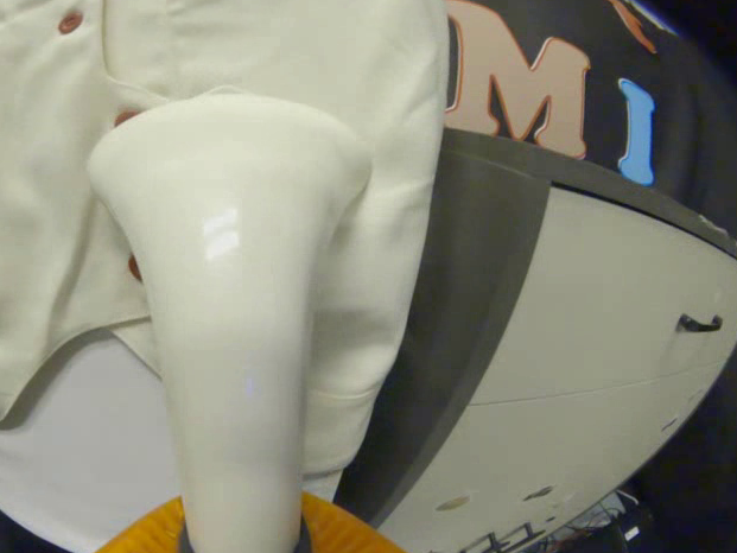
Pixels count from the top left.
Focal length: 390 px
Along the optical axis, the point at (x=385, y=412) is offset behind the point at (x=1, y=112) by 0.149 m.
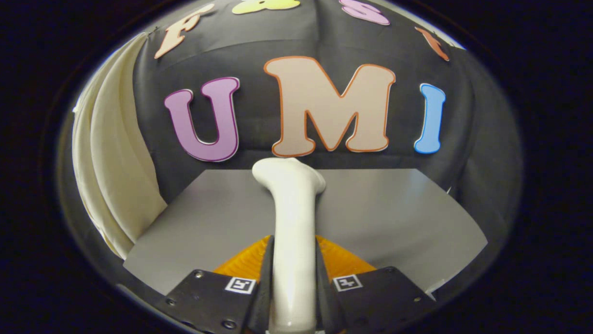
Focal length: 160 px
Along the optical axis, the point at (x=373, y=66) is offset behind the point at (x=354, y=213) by 0.126 m.
